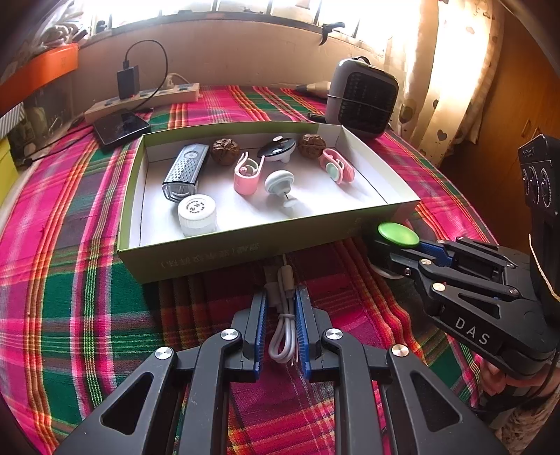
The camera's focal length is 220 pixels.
* **depth excess of pixel 378,121 over pixel 119,376:** 22.4 centimetres
* **depth excess of pixel 358,108 over pixel 308,182:** 7.6 centimetres
* **depth excess of pixel 410,109 over pixel 231,204:** 22.8 centimetres
* **Euclidean pixel 308,182–pixel 410,109:** 44.5 centimetres
